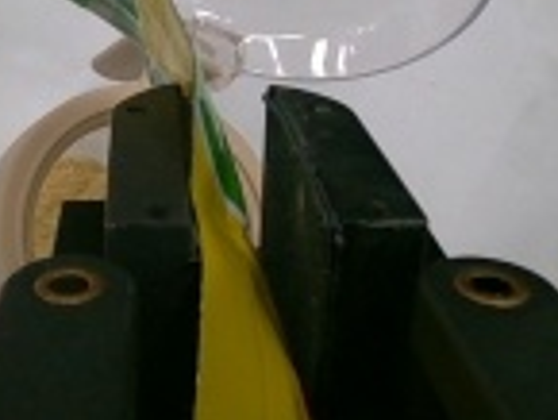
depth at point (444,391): 0.073 m
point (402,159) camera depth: 0.381 m
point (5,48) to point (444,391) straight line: 0.256 m
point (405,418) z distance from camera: 0.085 m
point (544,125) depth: 0.433 m
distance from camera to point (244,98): 0.340 m
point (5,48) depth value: 0.290 m
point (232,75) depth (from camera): 0.217 m
